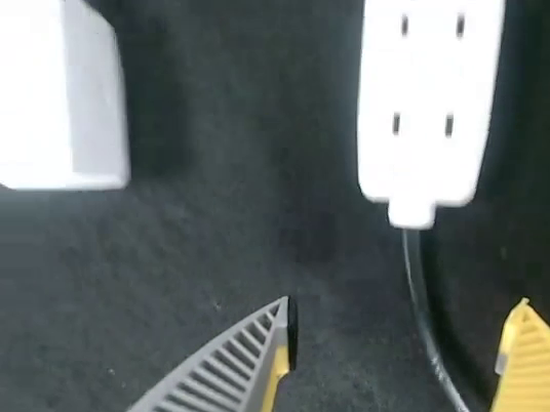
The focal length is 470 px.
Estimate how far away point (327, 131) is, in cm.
13.2
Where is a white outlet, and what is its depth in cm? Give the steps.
Position in the image: (431, 104)
Endpoints: (357, 108), (489, 116)
Size in pixels = √((489 - 357)² + (116 - 108)²) = 132 px
Real size ≈ 3.1 cm
Distance = focal length · real size / size in pixels = 470 · 3.1 / 132 = 11.0 cm
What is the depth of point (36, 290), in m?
0.155
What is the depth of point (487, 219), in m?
0.129
